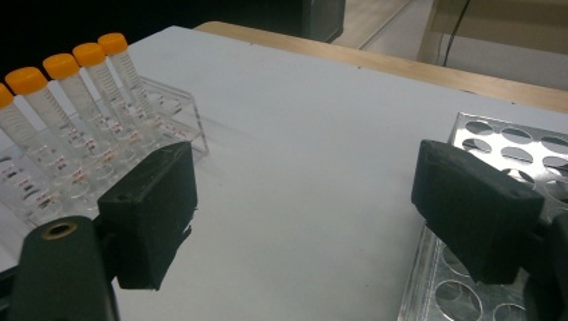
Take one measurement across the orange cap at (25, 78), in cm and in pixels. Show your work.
Actual span ~ 1.8 cm
Edges: (22, 69), (30, 93)
Span in the image = sqrt((30 - 22)**2 + (93 - 69)**2) = 25 px
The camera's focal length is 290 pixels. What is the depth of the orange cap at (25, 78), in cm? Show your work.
Depth = focal length * actual span / span in the image = 290 * 1.8 / 25 = 20.9 cm
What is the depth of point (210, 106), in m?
0.381
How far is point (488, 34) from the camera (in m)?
1.246
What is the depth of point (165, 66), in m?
0.466
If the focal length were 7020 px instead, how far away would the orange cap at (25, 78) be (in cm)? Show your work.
Depth = focal length * actual span / span in the image = 7020 * 1.8 / 25 = 505.4 cm
